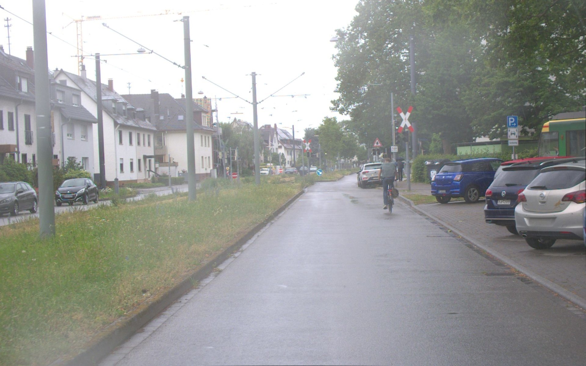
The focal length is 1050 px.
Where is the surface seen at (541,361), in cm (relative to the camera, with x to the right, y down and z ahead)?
(198, 143, 825)

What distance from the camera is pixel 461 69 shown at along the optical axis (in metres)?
64.7

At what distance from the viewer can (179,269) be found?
544 inches

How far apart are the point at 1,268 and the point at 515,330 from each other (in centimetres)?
645

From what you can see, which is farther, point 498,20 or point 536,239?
point 498,20

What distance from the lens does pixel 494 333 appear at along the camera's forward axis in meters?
9.70

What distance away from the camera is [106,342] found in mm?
8391

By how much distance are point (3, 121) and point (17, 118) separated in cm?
284

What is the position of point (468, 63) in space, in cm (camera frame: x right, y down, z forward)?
(1091, -707, 6415)

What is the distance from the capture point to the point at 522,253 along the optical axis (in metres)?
17.6

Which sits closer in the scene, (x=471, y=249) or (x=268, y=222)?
(x=471, y=249)

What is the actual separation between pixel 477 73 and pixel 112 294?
186ft

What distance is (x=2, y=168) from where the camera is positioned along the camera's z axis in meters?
66.0

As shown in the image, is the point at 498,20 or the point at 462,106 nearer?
the point at 498,20

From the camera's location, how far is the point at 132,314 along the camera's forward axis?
9.97m

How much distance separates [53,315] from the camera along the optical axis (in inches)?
372

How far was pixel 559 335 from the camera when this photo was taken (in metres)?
9.68

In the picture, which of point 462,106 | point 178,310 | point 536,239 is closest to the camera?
point 178,310

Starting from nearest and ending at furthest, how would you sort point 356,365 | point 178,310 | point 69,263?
point 356,365 → point 178,310 → point 69,263

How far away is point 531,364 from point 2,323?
4.31 m

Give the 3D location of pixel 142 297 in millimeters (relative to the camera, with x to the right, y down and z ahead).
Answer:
(-1617, 1276, 11358)

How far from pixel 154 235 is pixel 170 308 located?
6.44 m

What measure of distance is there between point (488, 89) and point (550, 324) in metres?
48.2
